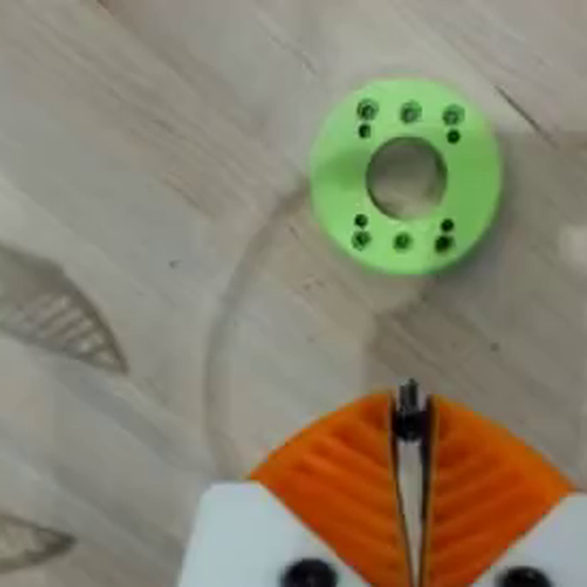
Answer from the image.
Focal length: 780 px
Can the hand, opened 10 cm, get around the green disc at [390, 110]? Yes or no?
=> yes
